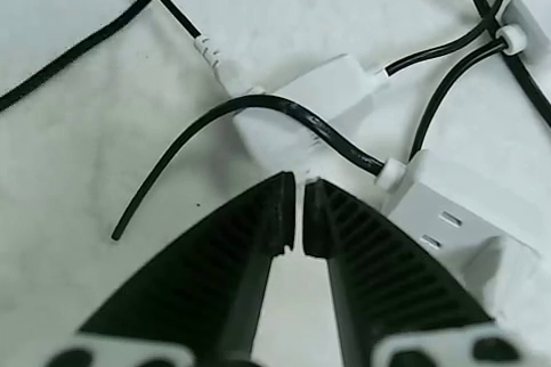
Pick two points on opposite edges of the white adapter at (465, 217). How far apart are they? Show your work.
Physical span ≈ 4.8 cm
Endpoints: (408, 165), (528, 275)
Span in pixels = √((528 − 408)² + (275 − 165)²) = 163 px
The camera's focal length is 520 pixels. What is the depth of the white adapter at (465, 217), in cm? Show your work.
Distance = focal length × physical span ÷ span in pixels = 520 × 4.8 ÷ 163 = 15.3 cm
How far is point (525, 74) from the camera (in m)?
0.21
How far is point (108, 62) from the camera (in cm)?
22.7
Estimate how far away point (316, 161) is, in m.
0.21
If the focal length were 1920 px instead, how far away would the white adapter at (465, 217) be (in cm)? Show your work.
Distance = focal length × physical span ÷ span in pixels = 1920 × 4.8 ÷ 163 = 56.5 cm
